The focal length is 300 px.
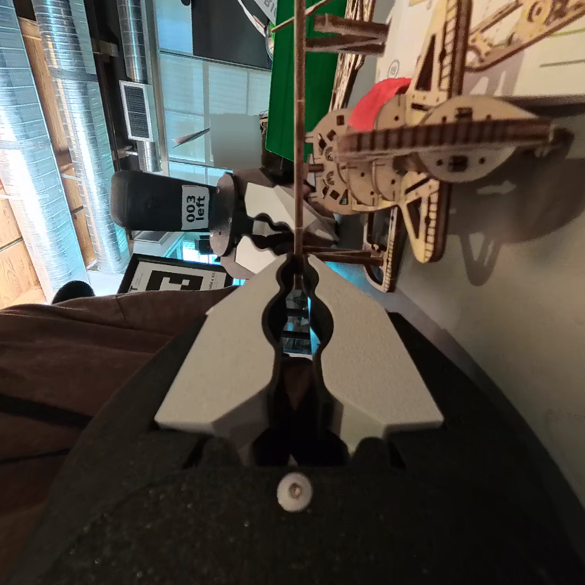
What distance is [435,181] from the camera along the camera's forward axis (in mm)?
78

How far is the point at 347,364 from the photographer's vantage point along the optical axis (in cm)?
7.8

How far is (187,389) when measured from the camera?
7.3cm

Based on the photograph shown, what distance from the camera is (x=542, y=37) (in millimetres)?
59

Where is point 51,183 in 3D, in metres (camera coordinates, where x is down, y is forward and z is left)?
(-1.003, 2.763, 2.207)

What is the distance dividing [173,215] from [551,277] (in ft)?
0.85

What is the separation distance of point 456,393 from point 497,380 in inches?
0.71

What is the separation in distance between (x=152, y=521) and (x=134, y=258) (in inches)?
39.07

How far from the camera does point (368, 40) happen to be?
0.389 feet

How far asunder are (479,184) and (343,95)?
1.025ft

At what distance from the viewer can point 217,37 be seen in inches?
124.48

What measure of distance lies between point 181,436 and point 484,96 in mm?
97

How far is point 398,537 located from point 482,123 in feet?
0.25

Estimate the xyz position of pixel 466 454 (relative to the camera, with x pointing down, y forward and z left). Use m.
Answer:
(0.032, 0.058, -0.034)

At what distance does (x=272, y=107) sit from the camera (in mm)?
483

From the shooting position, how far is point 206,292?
0.49m

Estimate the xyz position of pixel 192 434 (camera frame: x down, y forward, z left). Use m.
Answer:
(0.030, 0.064, 0.021)

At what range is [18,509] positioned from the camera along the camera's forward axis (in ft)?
0.84
